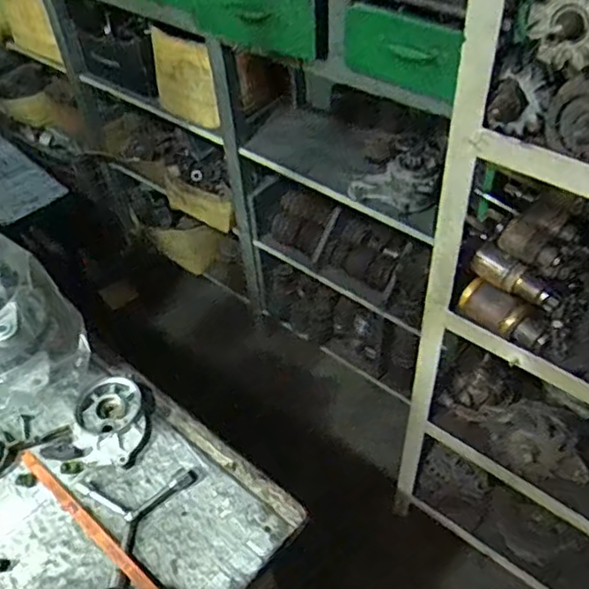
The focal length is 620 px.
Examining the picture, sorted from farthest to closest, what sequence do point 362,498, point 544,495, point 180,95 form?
point 362,498 → point 180,95 → point 544,495

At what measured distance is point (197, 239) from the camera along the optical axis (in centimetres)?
195.1

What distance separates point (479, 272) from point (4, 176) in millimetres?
1456

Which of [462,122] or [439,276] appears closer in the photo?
[462,122]

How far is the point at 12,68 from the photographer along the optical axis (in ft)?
6.74

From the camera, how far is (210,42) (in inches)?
50.88

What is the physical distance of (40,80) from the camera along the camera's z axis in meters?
2.03

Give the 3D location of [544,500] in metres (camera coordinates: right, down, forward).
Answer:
(0.454, 0.374, 1.115)

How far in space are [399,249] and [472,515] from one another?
0.63 metres

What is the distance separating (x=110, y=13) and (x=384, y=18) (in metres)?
0.96

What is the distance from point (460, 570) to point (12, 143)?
6.375 feet

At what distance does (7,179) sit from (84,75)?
371mm

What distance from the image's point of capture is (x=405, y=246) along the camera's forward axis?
141.0 centimetres

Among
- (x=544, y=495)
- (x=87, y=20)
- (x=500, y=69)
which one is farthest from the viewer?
(x=87, y=20)

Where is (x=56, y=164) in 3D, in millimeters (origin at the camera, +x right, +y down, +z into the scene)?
(-802, -439, 2099)

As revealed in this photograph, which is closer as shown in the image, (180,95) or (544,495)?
(544,495)

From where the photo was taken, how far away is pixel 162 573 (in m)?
0.63

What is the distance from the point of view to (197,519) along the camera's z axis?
2.189 ft

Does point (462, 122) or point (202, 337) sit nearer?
point (462, 122)

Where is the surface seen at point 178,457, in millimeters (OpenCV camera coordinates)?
(-136, 191, 719)

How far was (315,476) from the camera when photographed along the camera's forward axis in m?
2.15

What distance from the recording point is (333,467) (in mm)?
2075

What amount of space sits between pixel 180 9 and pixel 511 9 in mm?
717
